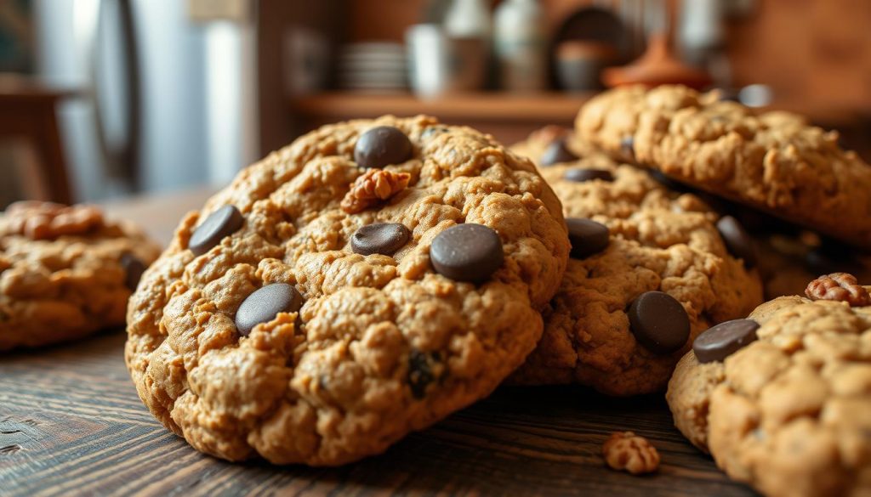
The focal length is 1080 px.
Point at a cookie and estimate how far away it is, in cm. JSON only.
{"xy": [349, 293], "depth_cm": 18.8}
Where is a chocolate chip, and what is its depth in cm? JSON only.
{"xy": [467, 252], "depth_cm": 18.6}
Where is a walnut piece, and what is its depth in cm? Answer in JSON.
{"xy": [373, 189], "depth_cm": 20.8}
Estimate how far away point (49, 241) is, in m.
0.268
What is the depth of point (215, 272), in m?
0.207
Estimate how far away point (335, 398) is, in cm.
17.9
